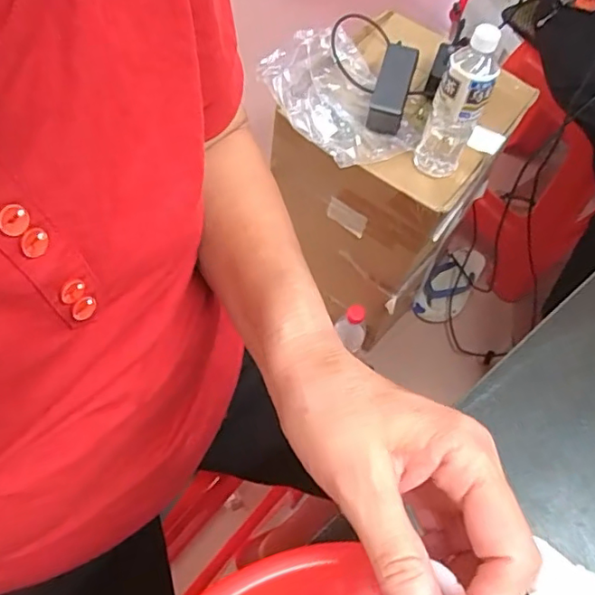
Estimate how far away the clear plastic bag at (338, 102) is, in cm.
83.3
